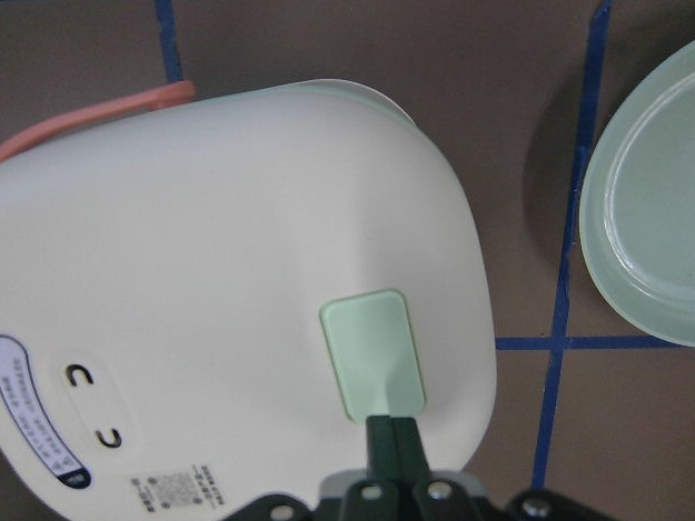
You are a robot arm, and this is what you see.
Q1. How far from the camera would you say the rice cooker seen at (218, 274) is?
Options: 7 cm | 22 cm | 15 cm | 10 cm
A1. 15 cm

Q2. Please verify whether the lens is less than 39 cm from the surface at (151, 370).
Options: No | Yes
A2. Yes

Q3. Give the range difference of the surface at (548, 69) relative to the surface at (240, 293).
Options: 14 cm | 10 cm | 7 cm
A3. 14 cm

Q4. Could you figure out which of the surface at (325, 388) and the surface at (605, 498) is farther away?
Options: the surface at (325, 388) | the surface at (605, 498)
A4. the surface at (605, 498)

